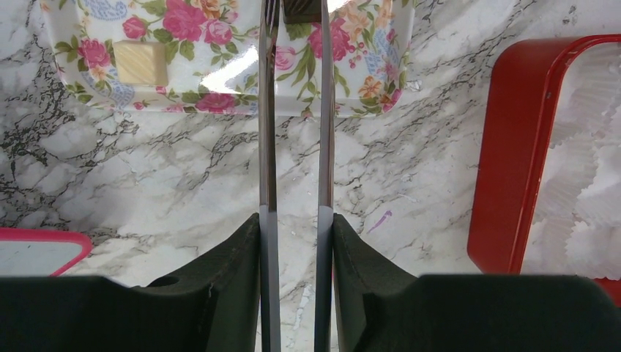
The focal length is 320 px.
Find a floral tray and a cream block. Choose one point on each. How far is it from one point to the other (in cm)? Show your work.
Floral tray: at (206, 29), depth ≈ 19.6 cm
Cream block: at (140, 56), depth ≈ 18.6 cm
Offset in the image plane ≈ 4.1 cm
Depth offset = 19.6 − 18.6 = 1.0 cm
Total distance = √(offset in the image plane² + depth offset²) = √(4.1² + 1.0²) = 4.2 cm
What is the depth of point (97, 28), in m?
0.193
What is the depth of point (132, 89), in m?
0.207
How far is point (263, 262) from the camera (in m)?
0.126
